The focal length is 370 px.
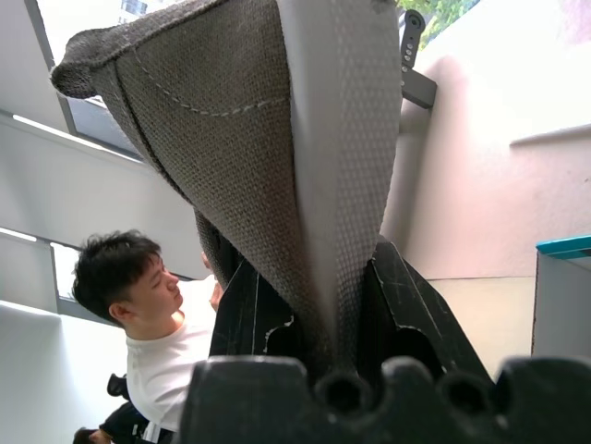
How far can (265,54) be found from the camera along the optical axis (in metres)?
0.07

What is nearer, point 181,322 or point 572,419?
point 572,419

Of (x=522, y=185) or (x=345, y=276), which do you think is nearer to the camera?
(x=345, y=276)

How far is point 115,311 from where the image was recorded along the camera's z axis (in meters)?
0.83

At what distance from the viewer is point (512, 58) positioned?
0.39 m

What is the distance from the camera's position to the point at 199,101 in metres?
0.07

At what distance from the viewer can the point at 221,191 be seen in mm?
67

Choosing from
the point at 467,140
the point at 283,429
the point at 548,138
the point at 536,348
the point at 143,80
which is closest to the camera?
the point at 283,429

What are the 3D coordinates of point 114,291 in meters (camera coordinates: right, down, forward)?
(-0.395, 0.158, 0.814)

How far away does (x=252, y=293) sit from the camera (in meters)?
0.06

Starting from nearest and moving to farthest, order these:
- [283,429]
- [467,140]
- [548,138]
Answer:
[283,429]
[548,138]
[467,140]

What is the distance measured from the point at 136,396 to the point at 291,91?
971 mm

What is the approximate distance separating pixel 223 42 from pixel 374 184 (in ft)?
0.15

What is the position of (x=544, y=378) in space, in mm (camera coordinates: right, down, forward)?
(40, 25, 57)

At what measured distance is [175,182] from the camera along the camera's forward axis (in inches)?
2.79

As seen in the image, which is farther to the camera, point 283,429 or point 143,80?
point 143,80

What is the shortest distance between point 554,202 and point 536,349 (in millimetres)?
135

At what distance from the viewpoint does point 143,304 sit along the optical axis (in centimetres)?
84.2

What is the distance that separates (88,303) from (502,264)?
2.709 ft

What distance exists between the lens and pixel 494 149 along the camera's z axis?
0.37m

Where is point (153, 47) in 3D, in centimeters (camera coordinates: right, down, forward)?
(-2.9, -3.7, 7.8)
